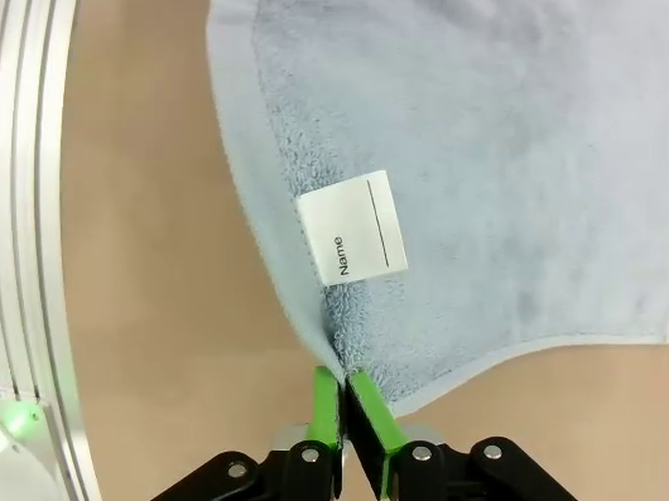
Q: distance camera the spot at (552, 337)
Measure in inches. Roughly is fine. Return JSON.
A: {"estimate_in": 11}
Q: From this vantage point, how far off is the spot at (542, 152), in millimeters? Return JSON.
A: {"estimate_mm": 233}
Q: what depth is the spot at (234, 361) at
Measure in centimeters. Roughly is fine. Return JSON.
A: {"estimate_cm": 26}
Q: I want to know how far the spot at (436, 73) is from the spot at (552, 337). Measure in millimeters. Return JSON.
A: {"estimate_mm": 178}
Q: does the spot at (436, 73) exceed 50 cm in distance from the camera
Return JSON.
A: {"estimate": false}
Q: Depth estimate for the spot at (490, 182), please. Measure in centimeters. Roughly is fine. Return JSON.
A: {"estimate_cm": 23}
